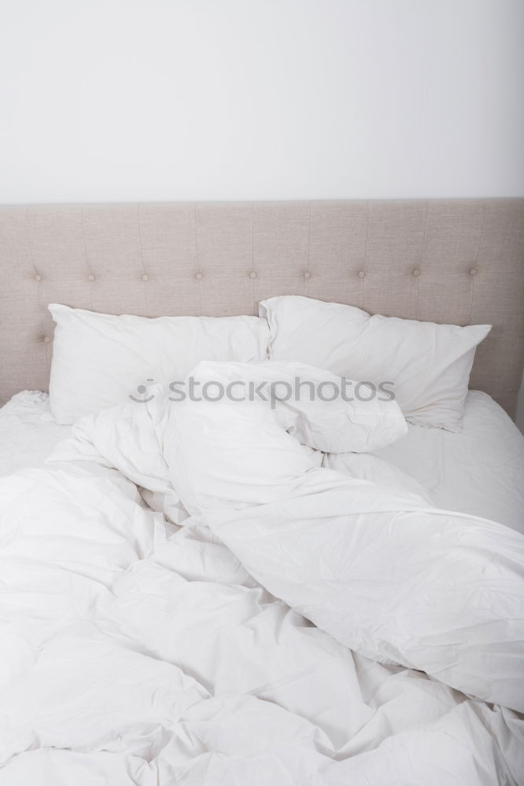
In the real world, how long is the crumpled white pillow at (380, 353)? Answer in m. 0.640 m
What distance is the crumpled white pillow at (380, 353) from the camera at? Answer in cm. 242.1 cm
